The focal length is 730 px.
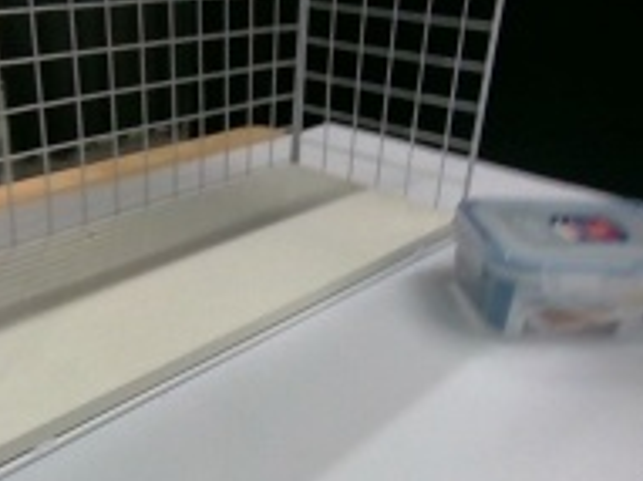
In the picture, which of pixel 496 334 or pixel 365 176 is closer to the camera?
pixel 496 334

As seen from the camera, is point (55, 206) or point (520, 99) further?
point (520, 99)

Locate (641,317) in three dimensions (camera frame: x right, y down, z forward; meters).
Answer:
(0.169, 0.042, 0.406)

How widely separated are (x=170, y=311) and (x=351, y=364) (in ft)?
0.32

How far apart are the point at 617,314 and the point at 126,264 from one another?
26.9 cm

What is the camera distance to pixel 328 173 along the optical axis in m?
0.58

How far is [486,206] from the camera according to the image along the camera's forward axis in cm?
43.5

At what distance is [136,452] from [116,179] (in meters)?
0.25

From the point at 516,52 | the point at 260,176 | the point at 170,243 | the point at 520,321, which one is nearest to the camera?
the point at 520,321

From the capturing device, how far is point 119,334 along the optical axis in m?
0.34

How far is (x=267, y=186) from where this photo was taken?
0.55m

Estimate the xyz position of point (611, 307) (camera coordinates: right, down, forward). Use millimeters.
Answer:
(150, 36, 396)

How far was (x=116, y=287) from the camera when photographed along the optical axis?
1.258 feet

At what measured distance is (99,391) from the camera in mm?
297

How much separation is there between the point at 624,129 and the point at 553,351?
44.7cm

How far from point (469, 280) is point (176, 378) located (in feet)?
0.57

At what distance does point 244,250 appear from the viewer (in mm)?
440

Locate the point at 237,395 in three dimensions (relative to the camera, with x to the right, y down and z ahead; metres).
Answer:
(-0.039, 0.071, 0.330)

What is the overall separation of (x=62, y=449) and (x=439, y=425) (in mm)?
163

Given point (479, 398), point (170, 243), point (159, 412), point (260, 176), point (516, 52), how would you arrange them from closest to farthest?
point (159, 412) < point (479, 398) < point (170, 243) < point (260, 176) < point (516, 52)

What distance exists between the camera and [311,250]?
17.66 inches

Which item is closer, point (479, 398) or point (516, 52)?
point (479, 398)

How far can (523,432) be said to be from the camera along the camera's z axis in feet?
1.07
